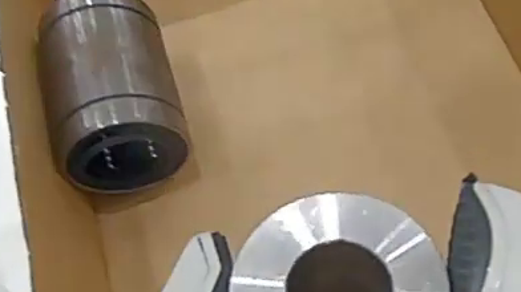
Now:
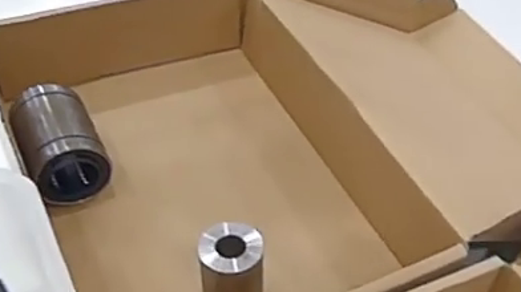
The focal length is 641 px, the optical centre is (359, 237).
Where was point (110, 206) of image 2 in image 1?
[189, 195]
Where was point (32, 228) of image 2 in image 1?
out of view
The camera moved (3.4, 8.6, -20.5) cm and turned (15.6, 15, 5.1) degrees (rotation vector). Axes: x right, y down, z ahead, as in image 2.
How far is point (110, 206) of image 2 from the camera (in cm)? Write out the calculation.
In image 1: (189, 195)
Lens distortion: small
Corrected for the turn = (189, 195) rotated by (-15.6, -15, -5.1) degrees = (-12, 404)
Parallax in y = 404 - 206 = 198 px
Pixels from centre = 404 - 237 = 167 px
Depth = (focal length · move down - pixels from centre · move ahead) / parallax = (641 · 8.6 - 167 · (-20.5)) / 198 = (5512.6 - (-3423.5)) / 198 = 8936.1 / 198 = 45.1 cm
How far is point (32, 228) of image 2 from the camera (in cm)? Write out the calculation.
In image 1: out of view, so can't triangulate
Depth by eye ≈ 34.2 cm
